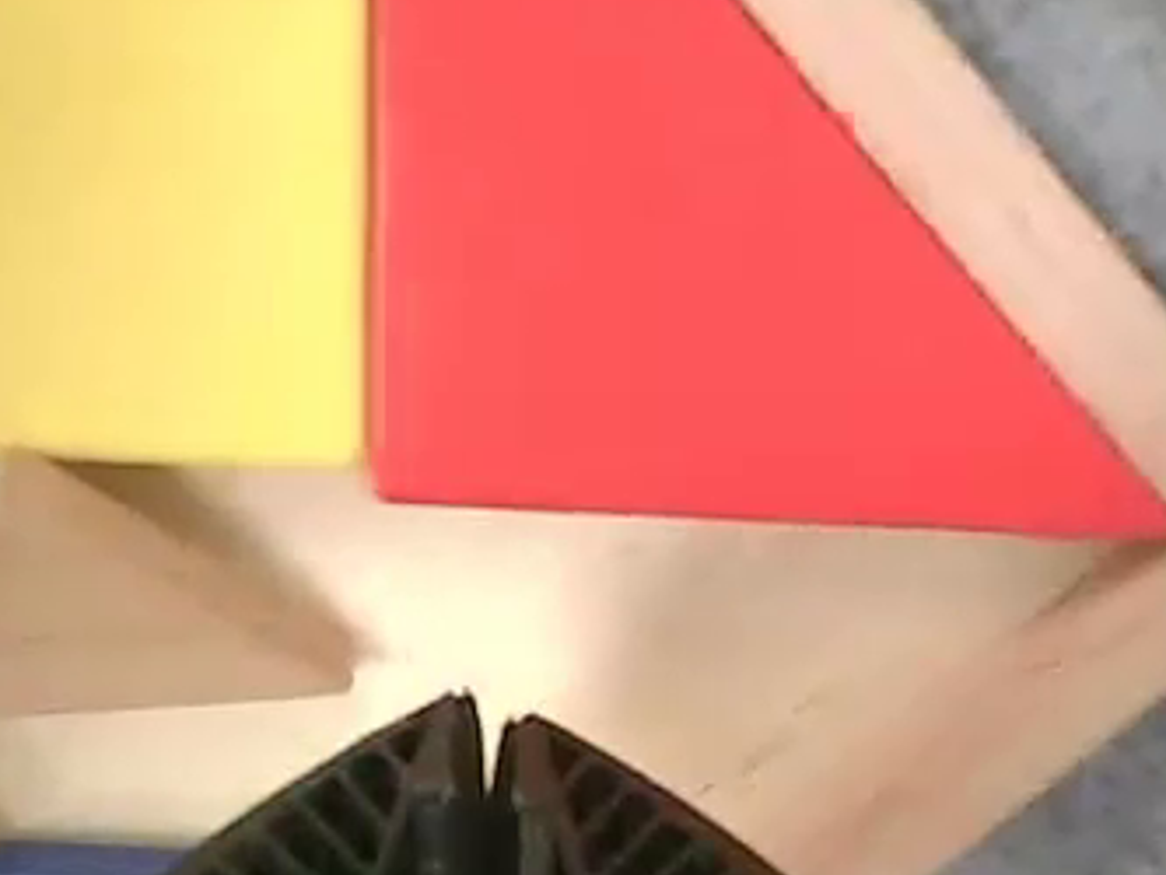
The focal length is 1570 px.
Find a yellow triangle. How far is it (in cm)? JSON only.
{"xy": [64, 225], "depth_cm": 13.0}
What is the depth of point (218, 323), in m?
0.132
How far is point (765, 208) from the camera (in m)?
0.133
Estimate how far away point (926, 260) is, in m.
0.135
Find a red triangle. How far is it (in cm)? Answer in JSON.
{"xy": [663, 302], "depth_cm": 13.4}
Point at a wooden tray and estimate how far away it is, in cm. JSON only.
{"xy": [866, 698], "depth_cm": 14.8}
